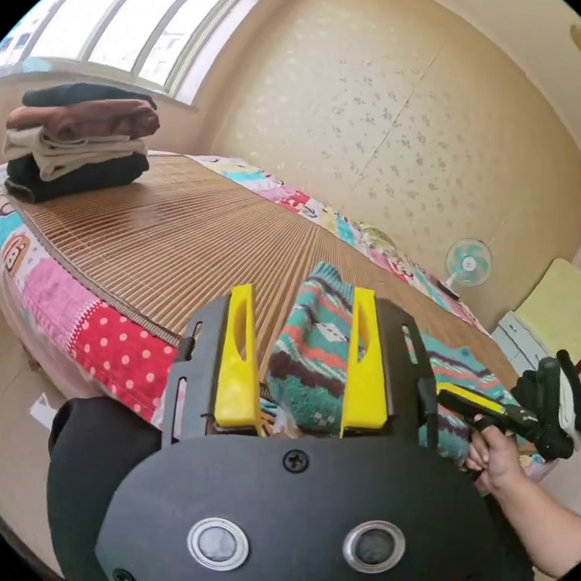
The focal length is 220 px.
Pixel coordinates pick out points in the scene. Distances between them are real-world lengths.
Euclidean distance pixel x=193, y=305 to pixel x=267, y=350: 11.7 centimetres
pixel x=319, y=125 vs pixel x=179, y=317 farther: pixel x=319, y=125
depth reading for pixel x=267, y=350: 28.1 centimetres
